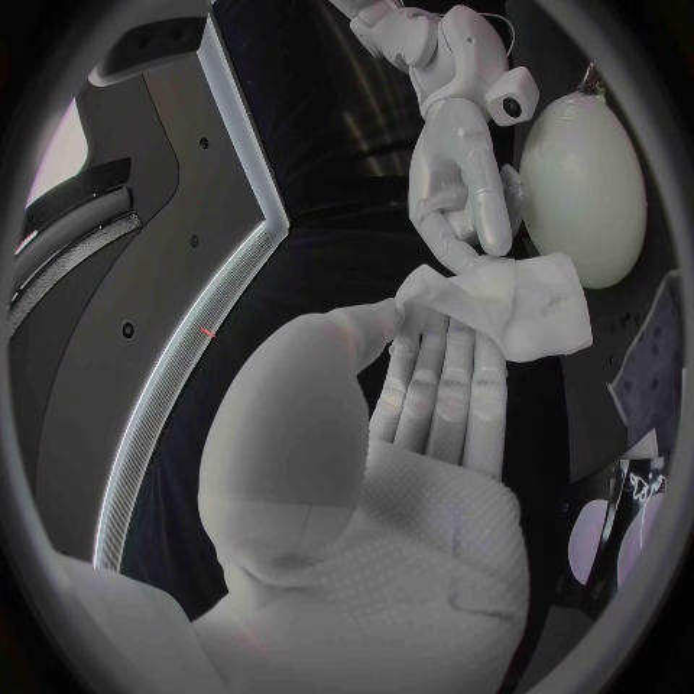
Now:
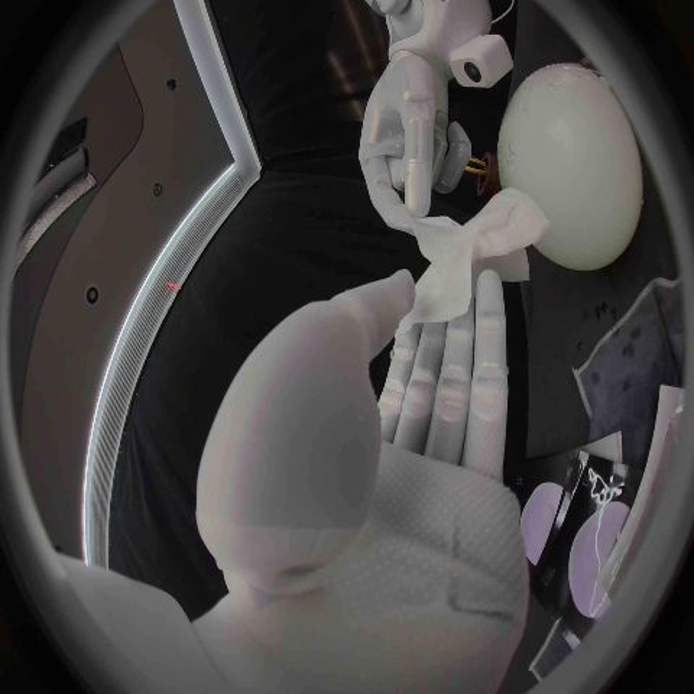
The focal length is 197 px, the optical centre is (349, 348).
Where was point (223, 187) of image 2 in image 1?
[255, 242]
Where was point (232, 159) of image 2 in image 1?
[262, 216]
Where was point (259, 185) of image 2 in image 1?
[288, 241]
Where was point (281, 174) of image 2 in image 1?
[308, 230]
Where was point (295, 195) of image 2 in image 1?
[324, 250]
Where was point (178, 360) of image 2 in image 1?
[210, 404]
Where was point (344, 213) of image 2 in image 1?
[372, 265]
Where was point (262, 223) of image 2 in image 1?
[293, 277]
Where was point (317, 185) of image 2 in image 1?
[344, 240]
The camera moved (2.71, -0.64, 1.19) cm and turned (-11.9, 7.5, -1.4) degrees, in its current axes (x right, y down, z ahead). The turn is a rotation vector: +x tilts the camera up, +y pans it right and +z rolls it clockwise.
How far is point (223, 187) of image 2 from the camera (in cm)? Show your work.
In image 1: (255, 242)
Lens distortion: too large to triangulate
Depth by eye ~ 96.3 cm
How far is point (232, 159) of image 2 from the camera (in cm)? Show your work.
In image 1: (262, 216)
Lens distortion: too large to triangulate
Depth by eye ~ 94.5 cm
